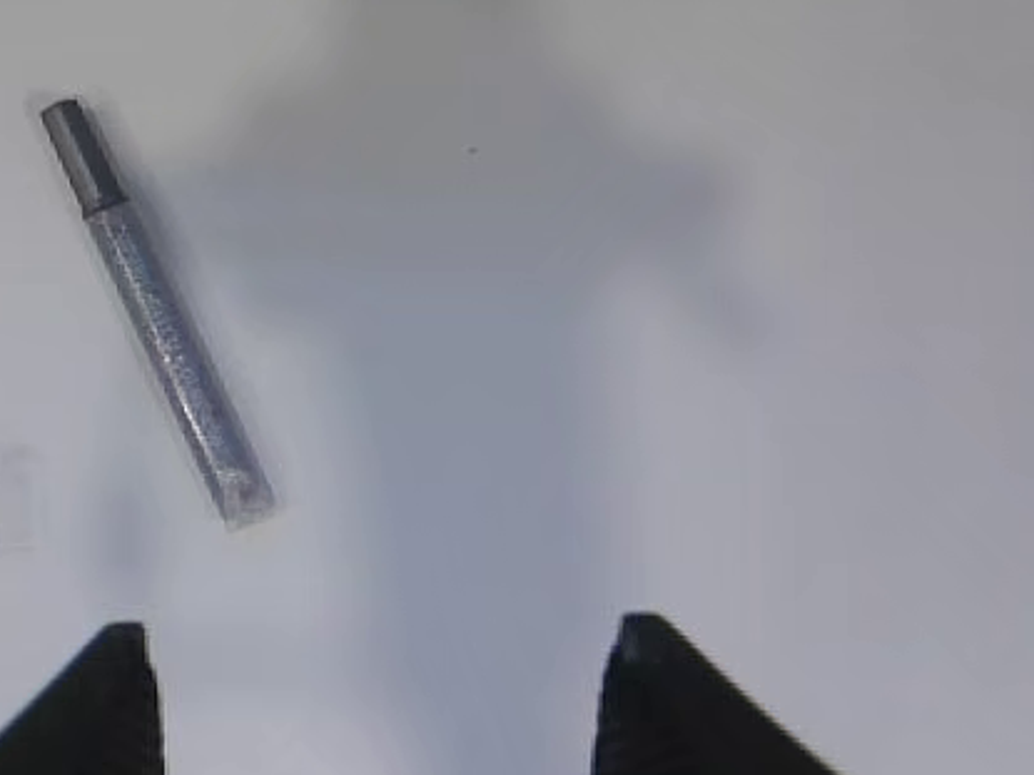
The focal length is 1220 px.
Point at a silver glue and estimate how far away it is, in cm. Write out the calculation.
Position in the image: (158, 320)
Edge pixels: (57, 105), (255, 519)
Size in the image = sqrt((255 - 57)^2 + (519 - 105)^2) = 459 px
Physical size: about 12.9 cm
Depth = focal length * physical size / size in the image = 1220 * 12.9 / 459 = 34.3 cm
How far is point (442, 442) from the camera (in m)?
0.354
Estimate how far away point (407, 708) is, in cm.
35.0
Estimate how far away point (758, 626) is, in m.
0.353
